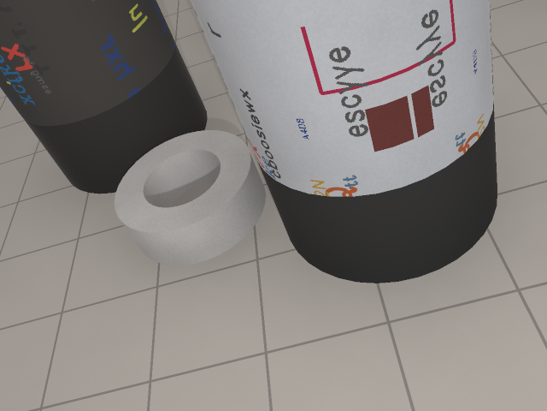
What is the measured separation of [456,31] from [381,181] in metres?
0.042

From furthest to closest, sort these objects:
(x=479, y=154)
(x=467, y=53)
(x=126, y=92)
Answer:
1. (x=126, y=92)
2. (x=479, y=154)
3. (x=467, y=53)

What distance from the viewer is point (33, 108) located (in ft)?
0.769

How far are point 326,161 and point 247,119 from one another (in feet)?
0.086

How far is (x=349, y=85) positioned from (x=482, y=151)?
5.5 cm

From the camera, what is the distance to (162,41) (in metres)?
0.245

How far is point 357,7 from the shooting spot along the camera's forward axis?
121 millimetres

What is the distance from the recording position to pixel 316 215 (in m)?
0.171

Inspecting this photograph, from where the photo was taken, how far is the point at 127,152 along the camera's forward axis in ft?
0.818

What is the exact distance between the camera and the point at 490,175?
0.580 ft

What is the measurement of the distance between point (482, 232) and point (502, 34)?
0.119 metres

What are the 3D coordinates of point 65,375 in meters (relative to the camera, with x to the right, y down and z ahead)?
(-0.071, 0.058, 0.197)

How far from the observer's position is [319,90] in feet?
0.445

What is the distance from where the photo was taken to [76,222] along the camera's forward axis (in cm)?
25.6

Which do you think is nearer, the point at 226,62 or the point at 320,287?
the point at 226,62

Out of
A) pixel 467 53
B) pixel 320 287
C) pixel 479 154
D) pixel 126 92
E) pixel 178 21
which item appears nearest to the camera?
pixel 467 53

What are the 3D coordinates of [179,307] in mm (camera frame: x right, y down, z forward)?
(-33, 36, 204)

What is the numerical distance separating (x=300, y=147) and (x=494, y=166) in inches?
2.69

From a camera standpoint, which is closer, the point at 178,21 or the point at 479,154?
the point at 479,154

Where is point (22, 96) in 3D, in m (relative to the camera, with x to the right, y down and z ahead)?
(-0.100, -0.043, 0.231)

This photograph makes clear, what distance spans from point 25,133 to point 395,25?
0.864 ft

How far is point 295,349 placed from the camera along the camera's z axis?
0.584ft

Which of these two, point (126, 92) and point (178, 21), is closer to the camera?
point (126, 92)
